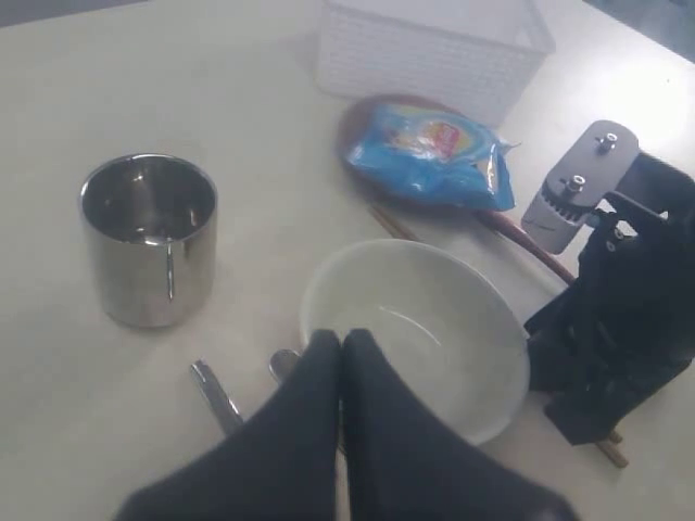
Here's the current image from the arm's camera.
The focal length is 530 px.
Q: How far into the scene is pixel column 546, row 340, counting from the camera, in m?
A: Pixel column 546, row 340 sits about 0.33 meters away.
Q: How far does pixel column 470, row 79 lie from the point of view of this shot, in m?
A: Looks like 0.52 meters.
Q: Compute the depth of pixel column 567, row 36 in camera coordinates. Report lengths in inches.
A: Somewhere near 32 inches.
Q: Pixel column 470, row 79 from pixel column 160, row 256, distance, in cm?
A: I get 36 centimeters.
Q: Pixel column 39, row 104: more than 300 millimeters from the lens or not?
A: yes
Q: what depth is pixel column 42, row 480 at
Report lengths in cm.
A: About 27 centimeters from the camera.
